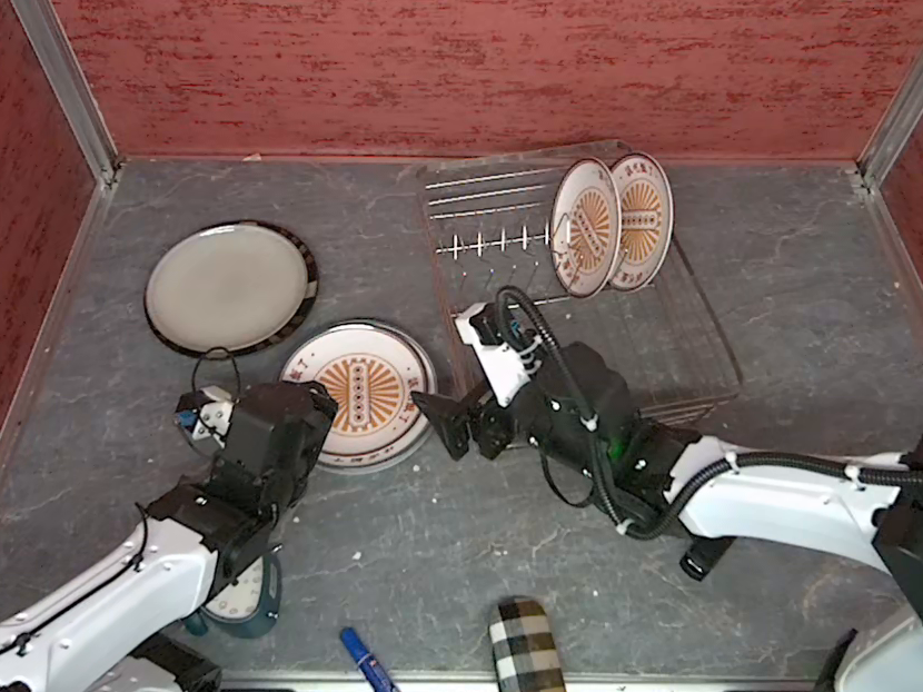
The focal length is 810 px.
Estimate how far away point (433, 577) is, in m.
0.85
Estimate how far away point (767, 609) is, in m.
0.84
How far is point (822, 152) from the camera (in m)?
1.29
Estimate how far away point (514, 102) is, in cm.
119.6
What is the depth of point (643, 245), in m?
1.03
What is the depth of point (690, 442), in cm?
65.0
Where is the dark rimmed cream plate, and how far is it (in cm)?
(221, 289), 105.6 cm
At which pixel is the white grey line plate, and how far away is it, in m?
(236, 287), 1.057 m
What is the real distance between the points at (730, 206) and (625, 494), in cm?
66.3
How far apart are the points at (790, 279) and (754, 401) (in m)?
0.21
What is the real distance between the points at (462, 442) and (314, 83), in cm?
62.2
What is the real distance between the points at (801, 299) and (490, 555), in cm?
55.8
